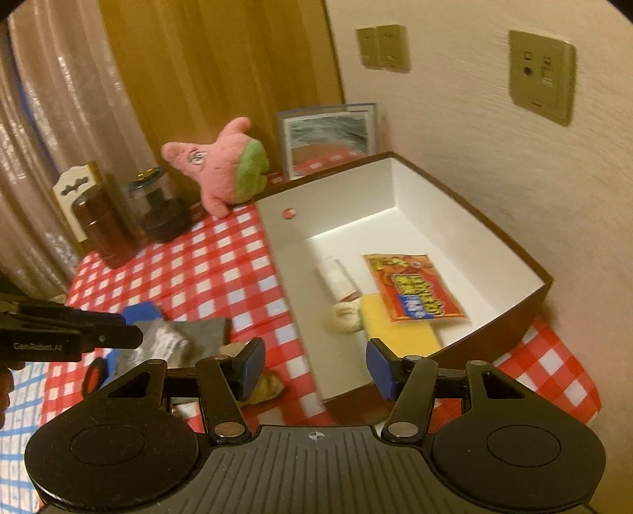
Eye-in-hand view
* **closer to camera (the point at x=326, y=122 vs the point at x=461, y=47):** the point at x=461, y=47
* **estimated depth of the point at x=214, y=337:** 394 mm
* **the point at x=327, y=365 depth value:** 342 mm
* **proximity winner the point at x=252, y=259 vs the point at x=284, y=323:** the point at x=284, y=323
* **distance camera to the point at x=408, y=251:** 448 mm
